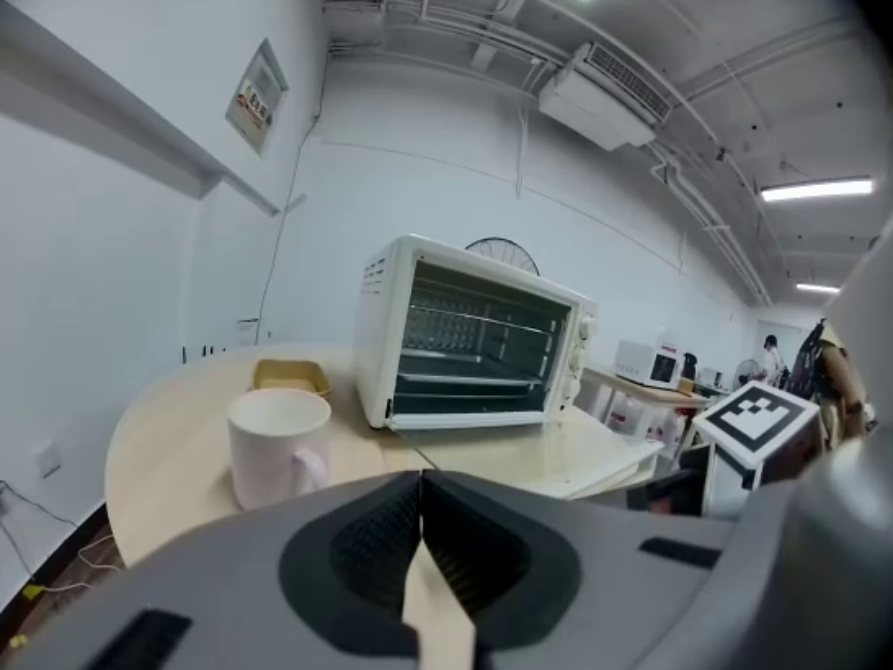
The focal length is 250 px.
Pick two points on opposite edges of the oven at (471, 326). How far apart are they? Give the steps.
Physical span ≈ 25.1 cm
Endpoints: (447, 429), (488, 259)
Apparent span = √((488 − 447)² + (429 − 259)²) = 175 px
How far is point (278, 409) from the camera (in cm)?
17.6
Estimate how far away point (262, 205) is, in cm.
128.1
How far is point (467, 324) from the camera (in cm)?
61.1
